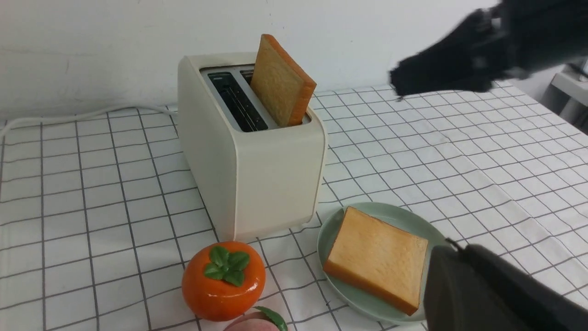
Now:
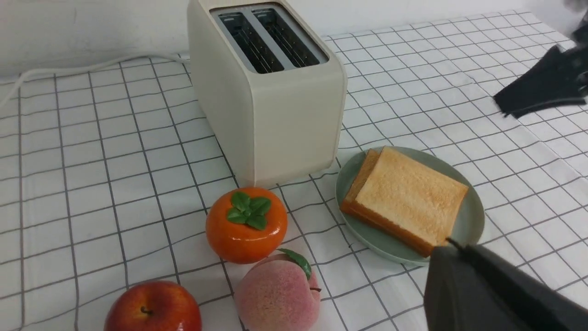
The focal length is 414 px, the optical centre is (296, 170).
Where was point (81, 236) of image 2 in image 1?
[54, 289]
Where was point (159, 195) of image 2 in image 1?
[137, 247]
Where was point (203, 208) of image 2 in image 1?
[180, 261]
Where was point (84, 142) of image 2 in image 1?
[65, 191]
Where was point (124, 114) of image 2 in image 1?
[108, 164]
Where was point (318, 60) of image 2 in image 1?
[300, 121]
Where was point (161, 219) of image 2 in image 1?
[137, 273]
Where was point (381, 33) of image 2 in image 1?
[362, 92]
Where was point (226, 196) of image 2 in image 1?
[204, 250]
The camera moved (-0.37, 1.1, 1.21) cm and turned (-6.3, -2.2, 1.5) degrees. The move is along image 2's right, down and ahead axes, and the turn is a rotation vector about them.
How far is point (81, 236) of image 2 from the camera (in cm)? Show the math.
Match in image 1: (54, 289)
Lens distortion: small
With the camera's turn undone = (54, 289) rotated by (6.3, 2.2, -1.5) degrees = (83, 245)
Shift in y = 245 - 236 = 9 px, too small to triangulate
Estimated depth ≈ 45.0 cm
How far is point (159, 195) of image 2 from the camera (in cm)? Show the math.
Match in image 1: (137, 247)
Lens distortion: small
With the camera's turn undone = (137, 247) rotated by (6.3, 2.2, -1.5) degrees = (159, 204)
Shift in y = 204 - 195 = 9 px, too small to triangulate
Estimated depth ≈ 49.6 cm
